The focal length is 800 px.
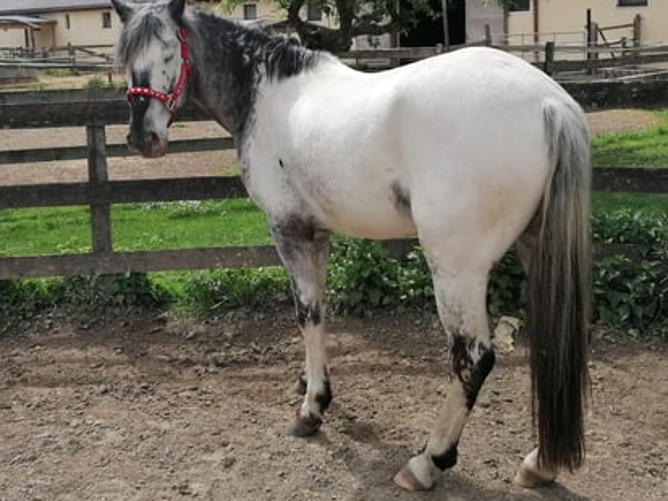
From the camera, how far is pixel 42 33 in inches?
1827

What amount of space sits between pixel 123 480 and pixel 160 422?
527mm

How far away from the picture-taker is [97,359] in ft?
15.4

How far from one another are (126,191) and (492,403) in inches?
105

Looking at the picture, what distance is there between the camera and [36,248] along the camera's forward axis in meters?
7.03

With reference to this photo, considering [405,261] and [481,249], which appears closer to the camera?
[481,249]

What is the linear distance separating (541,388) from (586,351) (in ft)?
0.72

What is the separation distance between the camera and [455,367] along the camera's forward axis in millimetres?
3172

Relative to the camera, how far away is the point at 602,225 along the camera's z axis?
16.0ft

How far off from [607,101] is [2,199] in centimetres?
385

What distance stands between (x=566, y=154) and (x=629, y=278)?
85.3 inches

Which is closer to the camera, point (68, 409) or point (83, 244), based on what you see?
point (68, 409)

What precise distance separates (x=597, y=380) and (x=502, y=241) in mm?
1549

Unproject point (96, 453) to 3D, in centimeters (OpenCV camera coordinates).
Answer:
(-105, 89, 363)

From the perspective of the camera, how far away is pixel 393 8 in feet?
33.7

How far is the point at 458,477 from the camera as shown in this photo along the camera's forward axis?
11.0 ft

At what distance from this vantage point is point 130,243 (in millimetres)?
7072

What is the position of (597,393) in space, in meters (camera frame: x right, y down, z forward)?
(1.30, 0.70, 4.04)

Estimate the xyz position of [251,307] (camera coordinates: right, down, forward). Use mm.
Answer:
(-537, 365, 5243)

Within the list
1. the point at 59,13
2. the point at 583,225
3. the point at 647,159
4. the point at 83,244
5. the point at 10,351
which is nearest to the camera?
the point at 583,225

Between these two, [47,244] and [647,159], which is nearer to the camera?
[47,244]

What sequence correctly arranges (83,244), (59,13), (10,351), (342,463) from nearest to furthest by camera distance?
(342,463) → (10,351) → (83,244) → (59,13)

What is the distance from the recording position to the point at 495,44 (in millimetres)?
19065
